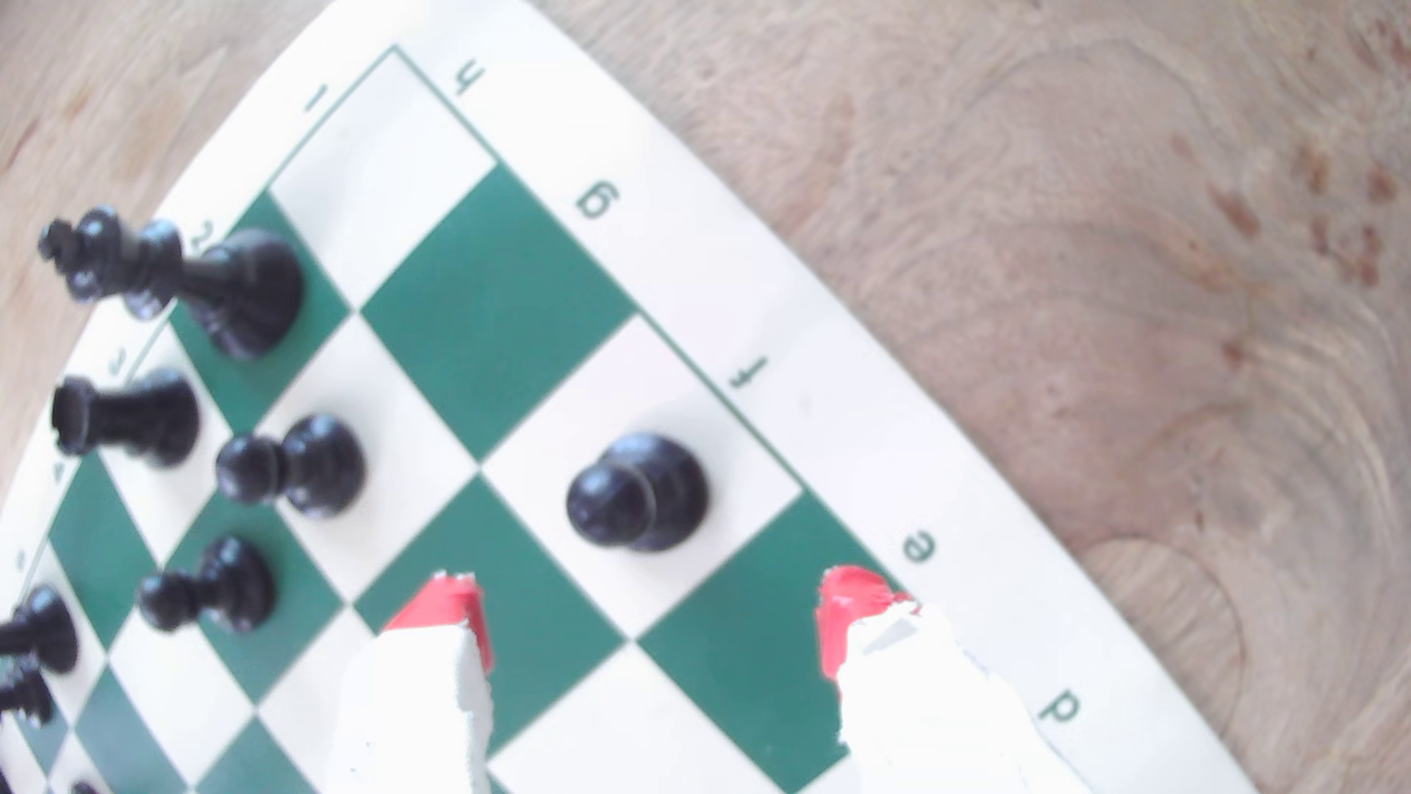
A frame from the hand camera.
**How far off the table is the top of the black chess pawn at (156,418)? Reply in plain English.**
It reaches 35 millimeters.

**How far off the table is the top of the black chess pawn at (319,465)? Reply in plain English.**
Its top is 30 millimeters up.

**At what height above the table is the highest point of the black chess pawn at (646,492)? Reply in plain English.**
It reaches 26 millimeters.

